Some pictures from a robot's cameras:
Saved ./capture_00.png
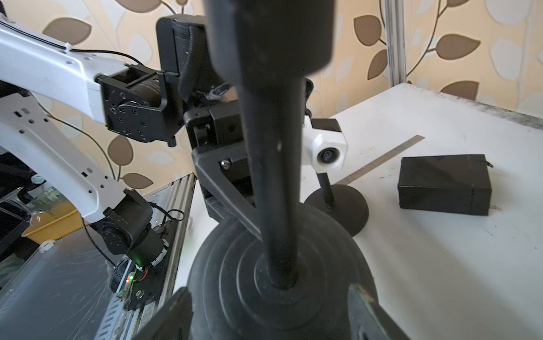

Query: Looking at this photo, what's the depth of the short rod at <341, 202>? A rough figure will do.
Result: ~38 cm
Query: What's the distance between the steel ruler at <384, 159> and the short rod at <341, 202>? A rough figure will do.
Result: ~14 cm
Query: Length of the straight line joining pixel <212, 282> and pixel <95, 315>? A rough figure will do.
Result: ~48 cm
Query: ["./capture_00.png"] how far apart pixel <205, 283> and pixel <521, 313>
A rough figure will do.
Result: ~30 cm
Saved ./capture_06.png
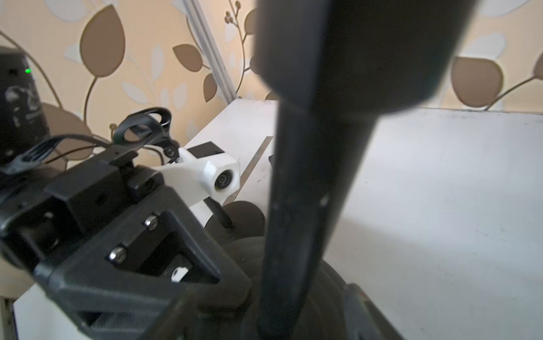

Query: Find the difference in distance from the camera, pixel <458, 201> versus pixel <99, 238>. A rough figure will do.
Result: ~19 cm
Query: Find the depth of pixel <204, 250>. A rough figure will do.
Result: ~12 cm
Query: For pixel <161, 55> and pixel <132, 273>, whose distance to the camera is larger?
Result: pixel <161, 55>
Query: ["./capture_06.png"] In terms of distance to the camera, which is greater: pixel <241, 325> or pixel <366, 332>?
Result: pixel <241, 325>
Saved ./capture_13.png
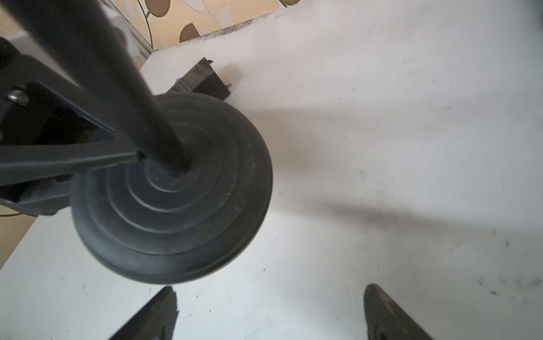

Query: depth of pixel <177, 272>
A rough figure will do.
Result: ~10 cm
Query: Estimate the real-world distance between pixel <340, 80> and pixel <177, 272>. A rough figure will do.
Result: ~27 cm
